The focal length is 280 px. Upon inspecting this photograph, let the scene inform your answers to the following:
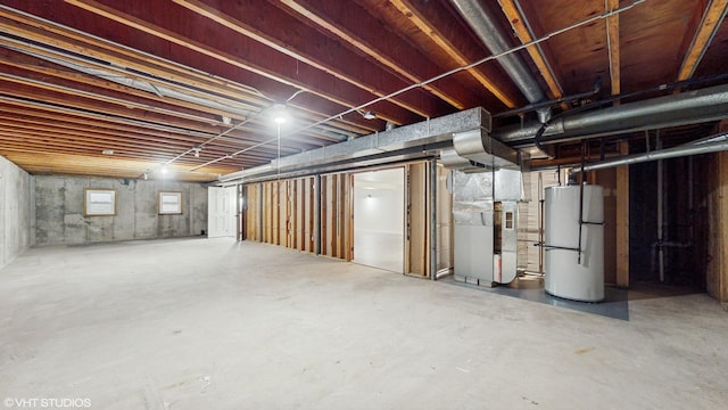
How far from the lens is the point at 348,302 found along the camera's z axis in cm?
332

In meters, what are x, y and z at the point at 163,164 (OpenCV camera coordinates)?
(-4.93, -0.99, 6.92)

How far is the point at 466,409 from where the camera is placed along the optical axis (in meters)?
1.57

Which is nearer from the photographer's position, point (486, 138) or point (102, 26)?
point (102, 26)

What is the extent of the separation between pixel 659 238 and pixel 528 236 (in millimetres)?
1864

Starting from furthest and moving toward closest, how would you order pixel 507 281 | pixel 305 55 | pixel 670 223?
1. pixel 670 223
2. pixel 507 281
3. pixel 305 55

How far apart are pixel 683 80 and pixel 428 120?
6.87 ft

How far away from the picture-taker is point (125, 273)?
4707 mm

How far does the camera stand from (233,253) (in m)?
6.87

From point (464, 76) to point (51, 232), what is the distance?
39.0 ft

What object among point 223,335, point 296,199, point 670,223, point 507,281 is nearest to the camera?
point 223,335

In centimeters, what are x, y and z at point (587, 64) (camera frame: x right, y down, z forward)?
(192, -120, 242)

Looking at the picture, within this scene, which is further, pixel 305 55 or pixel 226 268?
pixel 226 268

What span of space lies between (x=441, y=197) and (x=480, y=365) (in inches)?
127

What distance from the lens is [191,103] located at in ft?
9.64

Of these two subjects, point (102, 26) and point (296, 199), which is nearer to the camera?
point (102, 26)

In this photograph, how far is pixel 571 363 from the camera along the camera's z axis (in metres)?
2.03

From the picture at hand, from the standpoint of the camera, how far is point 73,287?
12.8 feet

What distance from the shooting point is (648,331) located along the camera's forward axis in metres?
2.55

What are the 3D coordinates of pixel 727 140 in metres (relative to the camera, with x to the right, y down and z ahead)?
(3.20, -0.57, 2.49)

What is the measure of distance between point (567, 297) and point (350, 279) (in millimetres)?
2827

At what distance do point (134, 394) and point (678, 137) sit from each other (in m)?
7.22

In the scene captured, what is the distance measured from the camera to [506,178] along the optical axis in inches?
153
